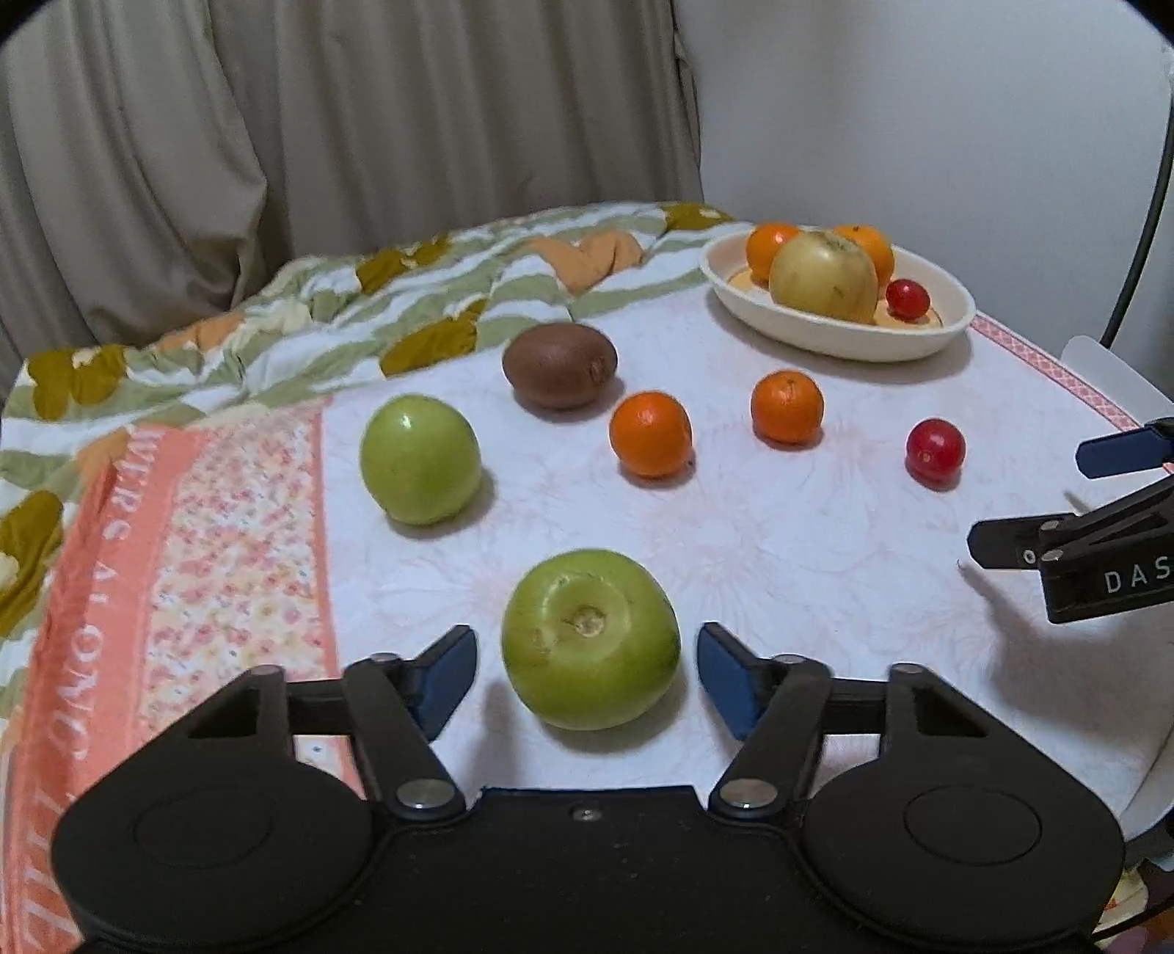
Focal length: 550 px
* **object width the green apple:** 5 centimeters
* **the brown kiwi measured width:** 6 centimeters
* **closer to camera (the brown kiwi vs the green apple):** the green apple
